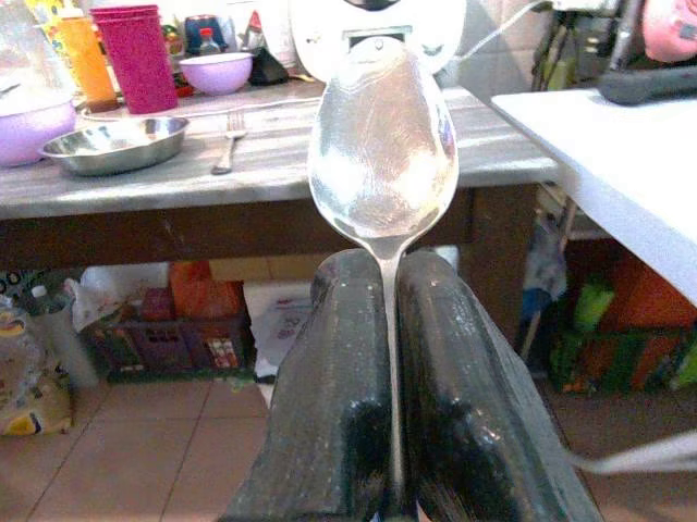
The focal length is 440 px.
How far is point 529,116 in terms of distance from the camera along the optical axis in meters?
0.556

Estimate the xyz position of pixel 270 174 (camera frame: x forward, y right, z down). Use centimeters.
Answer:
(41.8, -7.4, -7.5)

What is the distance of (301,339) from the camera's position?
71mm

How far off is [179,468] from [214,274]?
424 millimetres

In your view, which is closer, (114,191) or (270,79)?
(114,191)

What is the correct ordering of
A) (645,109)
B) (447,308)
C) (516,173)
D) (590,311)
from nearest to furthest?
(447,308), (516,173), (645,109), (590,311)

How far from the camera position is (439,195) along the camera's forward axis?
4.56 inches

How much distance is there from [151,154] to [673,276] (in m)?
0.477

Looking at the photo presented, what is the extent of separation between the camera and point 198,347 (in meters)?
1.129

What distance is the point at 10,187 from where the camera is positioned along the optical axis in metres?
0.460

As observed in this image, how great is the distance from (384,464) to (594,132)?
51.5cm

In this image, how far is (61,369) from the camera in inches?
42.06

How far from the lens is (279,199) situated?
412 millimetres

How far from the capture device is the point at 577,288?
885 millimetres

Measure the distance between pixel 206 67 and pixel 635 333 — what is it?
0.969 m

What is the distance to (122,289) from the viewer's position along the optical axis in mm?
1100

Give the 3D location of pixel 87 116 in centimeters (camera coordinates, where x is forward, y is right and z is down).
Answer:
(78.1, -46.4, -24.4)

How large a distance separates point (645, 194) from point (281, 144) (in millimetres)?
360

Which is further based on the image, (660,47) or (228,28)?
(228,28)

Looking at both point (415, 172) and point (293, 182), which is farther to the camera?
point (293, 182)

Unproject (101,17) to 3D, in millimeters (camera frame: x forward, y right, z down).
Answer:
(689, -387, -370)

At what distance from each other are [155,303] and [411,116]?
1112 millimetres

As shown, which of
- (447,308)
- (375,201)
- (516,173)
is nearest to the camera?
(447,308)
